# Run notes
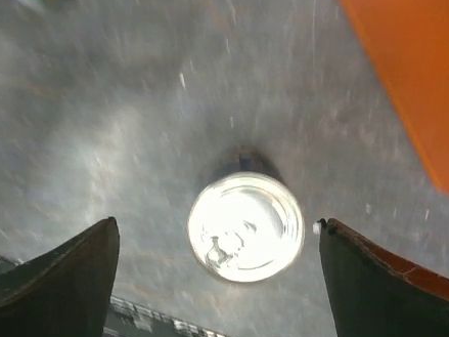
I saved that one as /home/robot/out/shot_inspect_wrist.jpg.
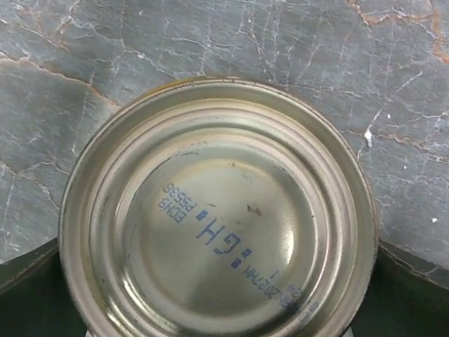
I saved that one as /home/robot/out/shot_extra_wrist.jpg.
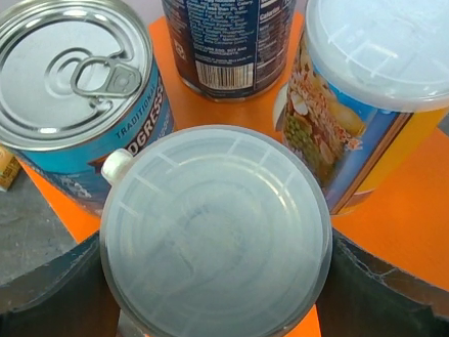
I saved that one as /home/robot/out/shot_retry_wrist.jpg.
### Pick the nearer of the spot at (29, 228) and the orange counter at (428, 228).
The orange counter at (428, 228)

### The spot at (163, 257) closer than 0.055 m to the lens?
No

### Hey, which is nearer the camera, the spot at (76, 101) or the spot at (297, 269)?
The spot at (297, 269)

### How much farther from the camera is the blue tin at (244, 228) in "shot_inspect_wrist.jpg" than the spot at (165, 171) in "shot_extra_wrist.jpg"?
0.187 m

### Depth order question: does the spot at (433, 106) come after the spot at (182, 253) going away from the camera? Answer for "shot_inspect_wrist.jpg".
No

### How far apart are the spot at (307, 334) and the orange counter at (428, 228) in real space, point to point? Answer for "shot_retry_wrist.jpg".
Approx. 0.103 m

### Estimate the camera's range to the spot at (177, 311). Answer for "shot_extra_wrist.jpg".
Approx. 0.102 m

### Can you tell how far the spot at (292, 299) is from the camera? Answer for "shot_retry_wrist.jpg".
Approx. 0.109 m

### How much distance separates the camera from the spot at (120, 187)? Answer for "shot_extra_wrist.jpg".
Approx. 0.103 m

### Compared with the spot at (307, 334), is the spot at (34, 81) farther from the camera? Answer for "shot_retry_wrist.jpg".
No

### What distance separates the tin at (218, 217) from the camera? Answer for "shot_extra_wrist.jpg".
Approx. 0.104 m

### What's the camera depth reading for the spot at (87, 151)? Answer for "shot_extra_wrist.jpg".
Approx. 0.101 m

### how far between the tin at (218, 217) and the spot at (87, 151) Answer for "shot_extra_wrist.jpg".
Approx. 0.037 m

